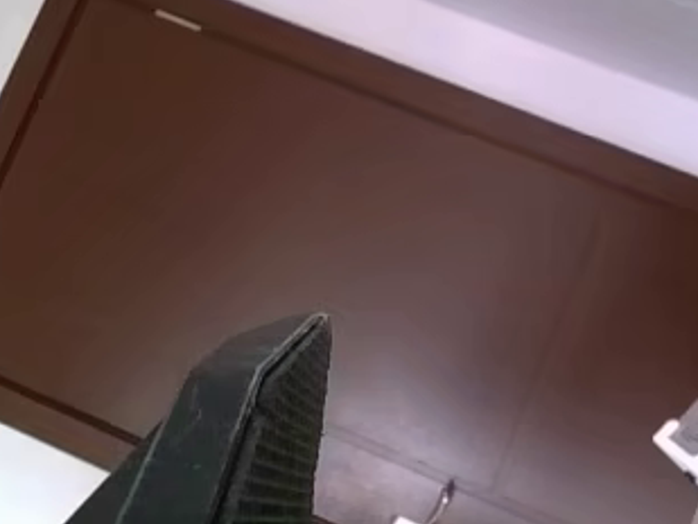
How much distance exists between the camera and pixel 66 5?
1.41 metres

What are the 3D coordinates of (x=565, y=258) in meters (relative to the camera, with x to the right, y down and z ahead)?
(0.309, -0.003, 1.243)

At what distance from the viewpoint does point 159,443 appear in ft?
0.25

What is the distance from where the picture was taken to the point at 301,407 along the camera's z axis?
0.303 feet

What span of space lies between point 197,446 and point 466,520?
119.9cm

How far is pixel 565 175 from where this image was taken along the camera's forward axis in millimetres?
1260

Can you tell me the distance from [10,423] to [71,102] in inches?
18.69

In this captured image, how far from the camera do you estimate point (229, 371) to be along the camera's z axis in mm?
83

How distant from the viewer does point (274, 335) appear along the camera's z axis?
0.09 meters

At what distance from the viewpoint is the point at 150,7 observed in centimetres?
139.3

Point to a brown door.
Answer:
(405,357)

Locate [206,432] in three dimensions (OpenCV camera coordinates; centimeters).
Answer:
(-1.2, 1.4, 7.6)

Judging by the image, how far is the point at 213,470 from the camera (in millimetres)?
72

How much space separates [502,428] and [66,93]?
0.81 meters
